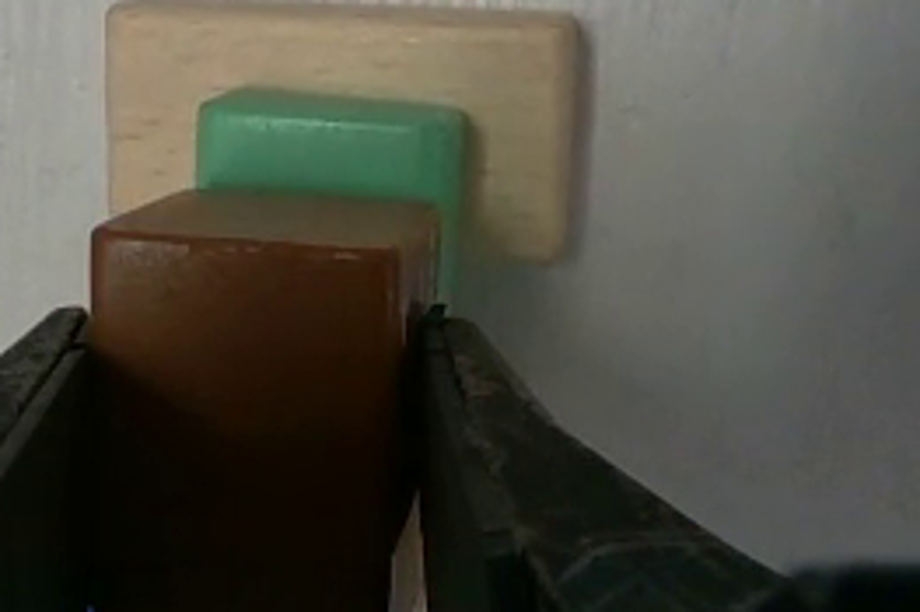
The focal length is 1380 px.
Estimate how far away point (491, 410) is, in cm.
11.2
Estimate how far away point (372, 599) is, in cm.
13.2
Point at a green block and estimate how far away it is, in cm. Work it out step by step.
Location: (264, 138)
Edge pixels: (195, 176), (463, 202)
Size in the image = √((463 - 195)² + (202 - 176)²) = 269 px
True size ≈ 3.2 cm
Distance = focal length × true size / size in the image = 1380 × 3.2 / 269 = 16.4 cm
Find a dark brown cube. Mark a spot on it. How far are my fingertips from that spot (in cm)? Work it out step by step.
Where the fingertips would meet: at (263, 350), depth ≈ 14.9 cm
Dark brown cube: at (250, 312), depth ≈ 13.0 cm
Ahead = object depth - fingertip depth = 13.0 - 14.9 = -1.9 cm
Right of the fingertips ≈ -0.1 cm
Down from the fingertips ≈ -0.6 cm
Distance = √(ahead² + right² + down²) = √((-1.9)² + (-0.1)² + (-0.6)²) = 2.0 cm
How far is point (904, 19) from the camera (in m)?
0.167
